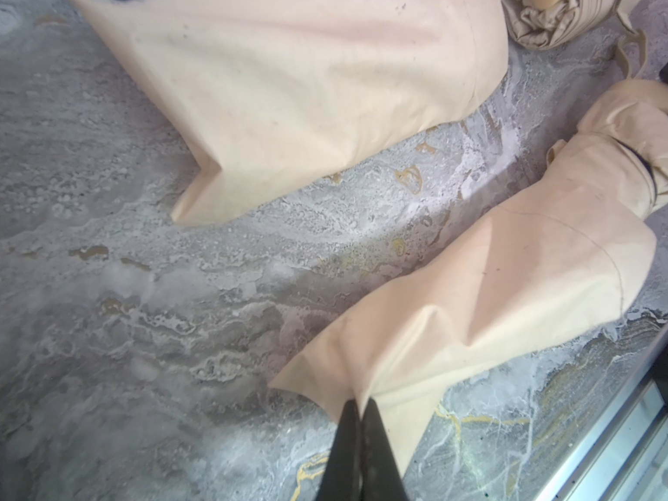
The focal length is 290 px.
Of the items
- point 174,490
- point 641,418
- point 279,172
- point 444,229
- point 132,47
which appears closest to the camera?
point 132,47

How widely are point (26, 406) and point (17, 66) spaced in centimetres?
11.2

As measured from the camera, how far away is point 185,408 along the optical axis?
0.124 meters

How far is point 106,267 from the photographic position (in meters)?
0.119

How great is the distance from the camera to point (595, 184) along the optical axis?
13.8cm

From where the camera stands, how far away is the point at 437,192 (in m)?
0.153

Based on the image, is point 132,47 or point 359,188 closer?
point 132,47

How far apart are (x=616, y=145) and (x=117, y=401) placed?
0.849ft

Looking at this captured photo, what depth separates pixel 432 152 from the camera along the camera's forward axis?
0.503 feet

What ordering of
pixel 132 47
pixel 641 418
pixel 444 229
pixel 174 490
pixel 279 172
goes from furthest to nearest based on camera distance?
pixel 641 418 → pixel 444 229 → pixel 174 490 → pixel 279 172 → pixel 132 47

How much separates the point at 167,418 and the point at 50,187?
91 mm

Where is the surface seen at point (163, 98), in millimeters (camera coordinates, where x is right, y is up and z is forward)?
(-46, 39, 84)

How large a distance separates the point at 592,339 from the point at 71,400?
0.271 m

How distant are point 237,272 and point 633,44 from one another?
31.4 cm

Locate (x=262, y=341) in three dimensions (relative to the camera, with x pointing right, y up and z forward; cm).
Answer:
(-3.0, -3.7, 13.1)

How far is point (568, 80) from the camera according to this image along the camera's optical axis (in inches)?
7.04

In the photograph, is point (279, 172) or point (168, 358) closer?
point (279, 172)

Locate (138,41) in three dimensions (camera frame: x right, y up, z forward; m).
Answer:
(-0.049, 0.050, 0.079)

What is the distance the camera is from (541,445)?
0.165 metres

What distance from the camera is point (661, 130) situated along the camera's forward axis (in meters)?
0.138

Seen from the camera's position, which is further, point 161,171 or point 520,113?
point 520,113

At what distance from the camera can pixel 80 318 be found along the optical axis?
0.117m
